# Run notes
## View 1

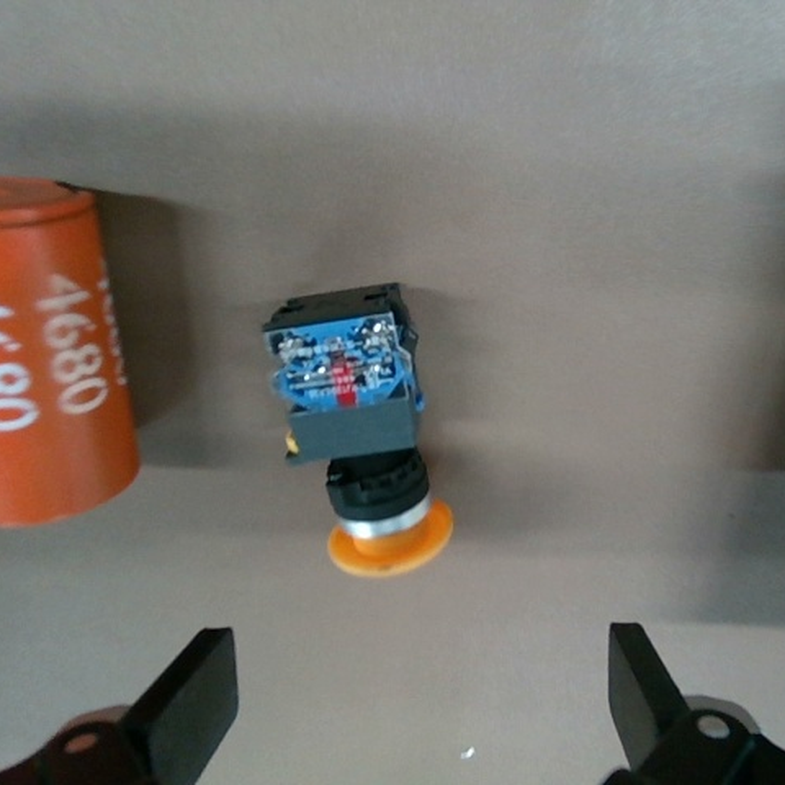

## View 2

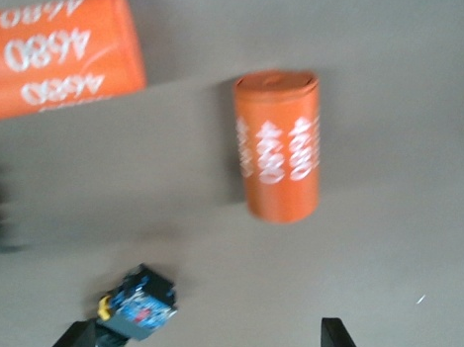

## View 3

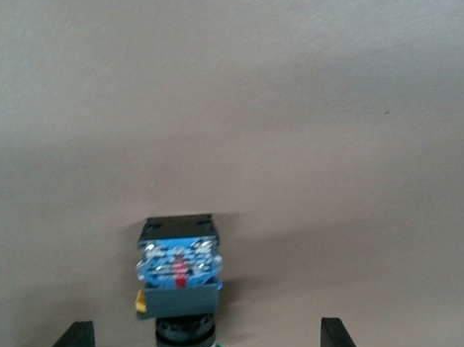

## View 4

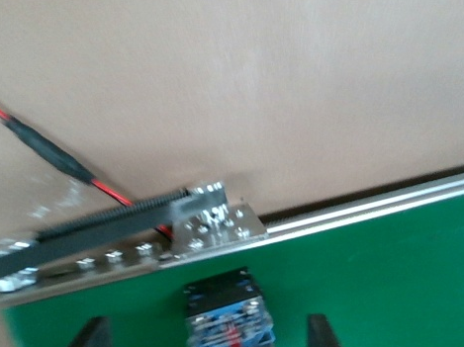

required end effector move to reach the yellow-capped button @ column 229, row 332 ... Right 0.8 cm, down 0.1 cm, back 0.3 cm.
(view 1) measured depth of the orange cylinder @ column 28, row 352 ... 14.5 cm.
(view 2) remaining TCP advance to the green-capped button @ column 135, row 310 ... 9.2 cm.
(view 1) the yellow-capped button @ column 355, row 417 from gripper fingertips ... 6.0 cm.
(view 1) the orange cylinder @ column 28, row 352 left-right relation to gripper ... Left.
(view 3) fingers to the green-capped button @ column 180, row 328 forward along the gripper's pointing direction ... 1.0 cm.
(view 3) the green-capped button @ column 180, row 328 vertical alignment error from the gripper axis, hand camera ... Down 0.5 cm.
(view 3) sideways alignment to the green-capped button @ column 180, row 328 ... Left 1.4 cm.
